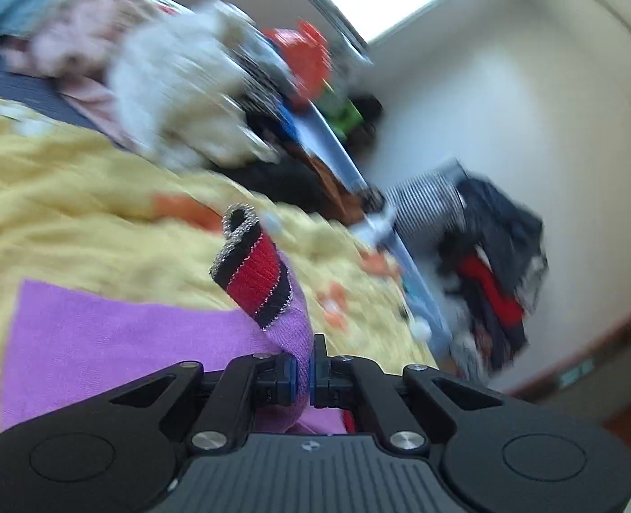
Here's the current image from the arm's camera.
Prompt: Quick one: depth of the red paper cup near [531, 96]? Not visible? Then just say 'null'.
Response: null

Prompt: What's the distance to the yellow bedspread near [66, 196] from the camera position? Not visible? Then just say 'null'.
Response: I'd say 0.26 m.

